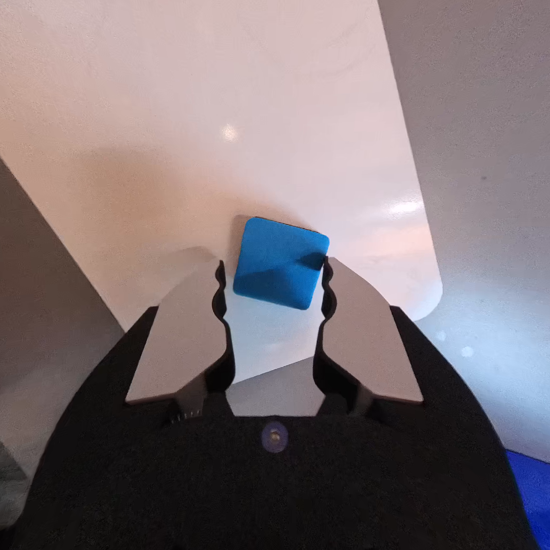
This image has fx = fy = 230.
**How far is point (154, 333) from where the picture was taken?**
~7.9 centimetres

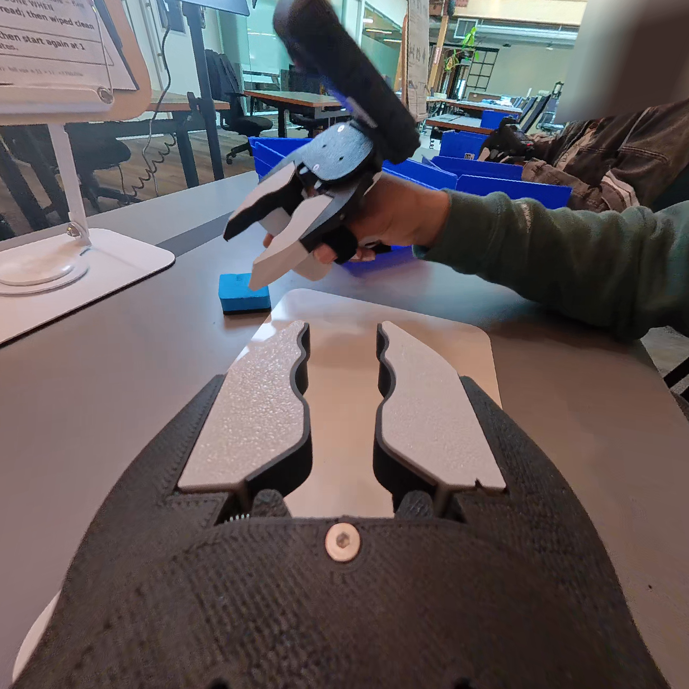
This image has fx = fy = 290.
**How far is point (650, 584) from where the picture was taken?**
~16.1 centimetres

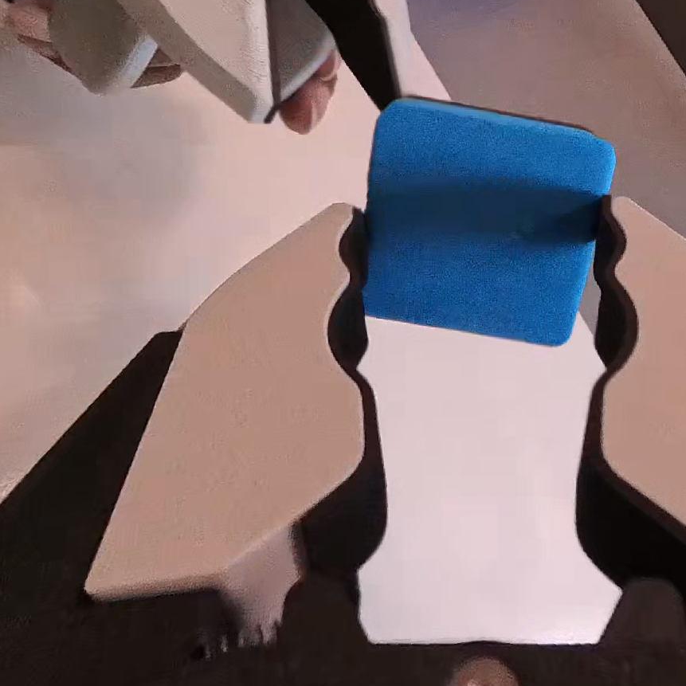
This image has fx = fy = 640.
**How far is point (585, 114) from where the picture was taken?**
~32.8 centimetres

